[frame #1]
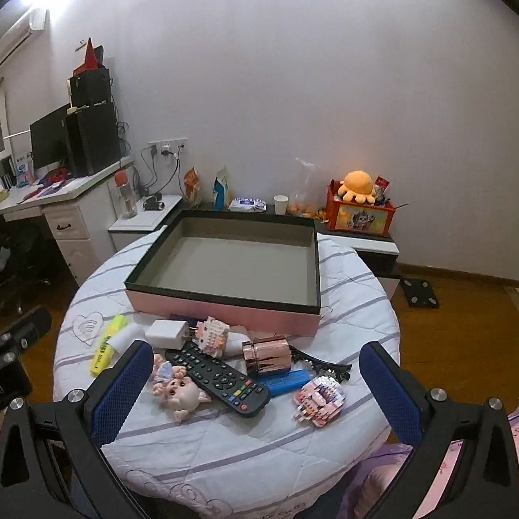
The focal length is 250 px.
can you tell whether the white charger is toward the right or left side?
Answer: left
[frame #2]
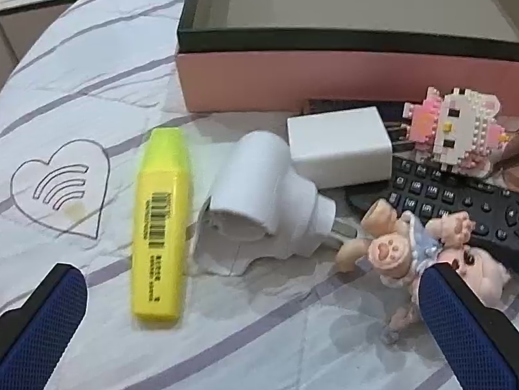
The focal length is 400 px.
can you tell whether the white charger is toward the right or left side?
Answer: right
